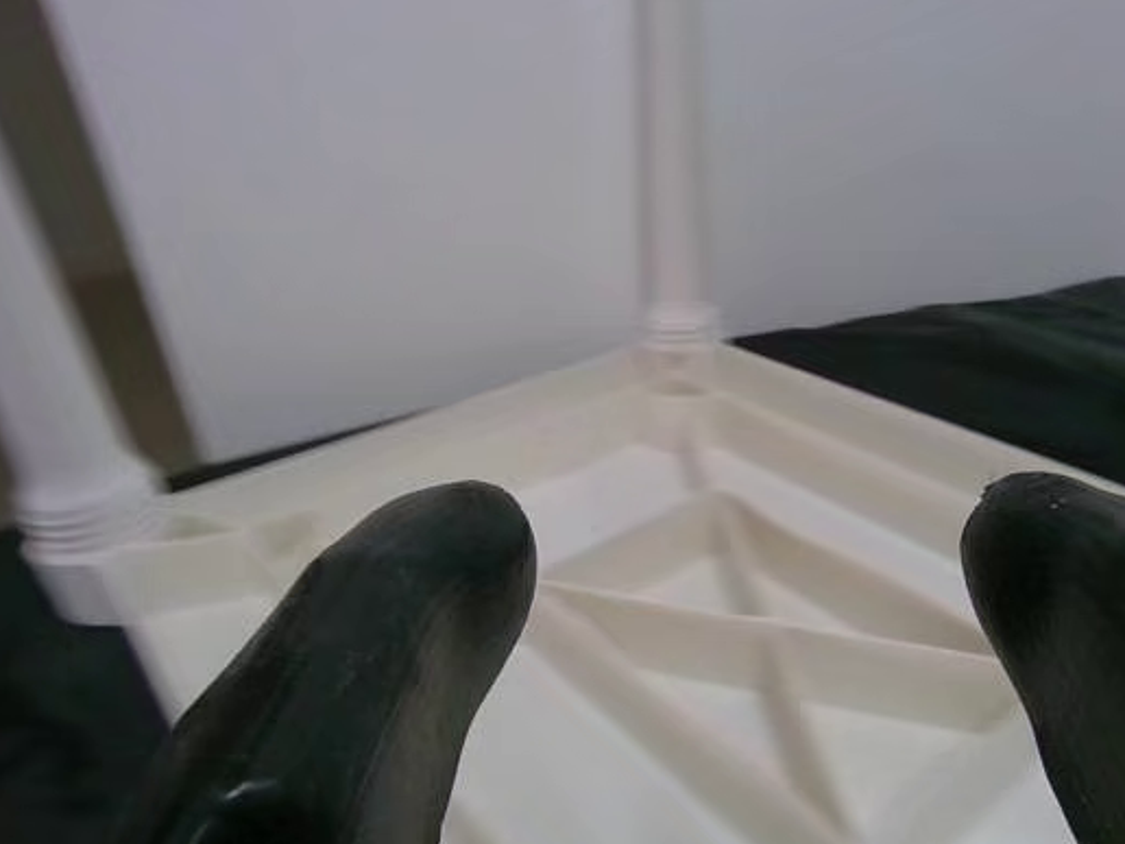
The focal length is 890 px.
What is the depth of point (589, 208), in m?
0.46
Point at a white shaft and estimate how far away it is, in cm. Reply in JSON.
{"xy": [668, 99], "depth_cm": 45.3}
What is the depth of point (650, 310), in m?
0.49
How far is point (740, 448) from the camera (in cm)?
44.3
